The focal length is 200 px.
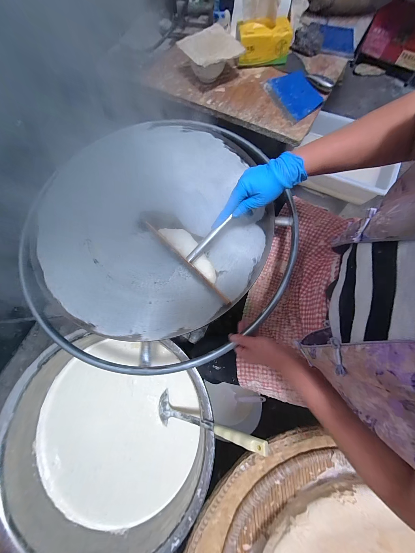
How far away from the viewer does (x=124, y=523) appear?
509 millimetres

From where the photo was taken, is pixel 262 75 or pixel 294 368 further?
pixel 262 75

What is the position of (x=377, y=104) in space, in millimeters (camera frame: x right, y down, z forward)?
(1285, -1300, 1503)

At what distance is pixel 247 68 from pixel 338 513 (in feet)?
3.885

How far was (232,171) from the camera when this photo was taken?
0.510 meters

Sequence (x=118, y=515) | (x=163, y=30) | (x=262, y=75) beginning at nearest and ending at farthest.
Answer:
(x=118, y=515)
(x=262, y=75)
(x=163, y=30)

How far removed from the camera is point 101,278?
44.1cm

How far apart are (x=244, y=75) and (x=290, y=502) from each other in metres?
1.171

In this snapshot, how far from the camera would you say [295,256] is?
1.562ft

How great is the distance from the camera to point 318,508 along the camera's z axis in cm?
39.8

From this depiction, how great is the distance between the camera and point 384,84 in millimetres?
1416

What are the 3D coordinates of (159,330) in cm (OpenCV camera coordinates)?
(-9.7, 11.1, 40.4)

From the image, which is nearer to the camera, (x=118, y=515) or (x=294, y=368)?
(x=294, y=368)

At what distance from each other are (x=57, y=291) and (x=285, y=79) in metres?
0.880

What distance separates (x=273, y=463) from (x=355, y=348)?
460mm

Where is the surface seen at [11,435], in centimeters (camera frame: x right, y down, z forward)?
(-51.3, 41.5, 52.0)

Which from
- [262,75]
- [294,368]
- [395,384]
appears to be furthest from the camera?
[262,75]

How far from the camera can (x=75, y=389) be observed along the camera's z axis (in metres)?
0.605

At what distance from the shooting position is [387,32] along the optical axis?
3.959 ft

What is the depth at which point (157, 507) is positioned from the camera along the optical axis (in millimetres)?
518

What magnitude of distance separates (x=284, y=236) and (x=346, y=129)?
0.939 ft

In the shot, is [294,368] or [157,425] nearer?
[294,368]

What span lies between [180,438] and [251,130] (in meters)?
0.923
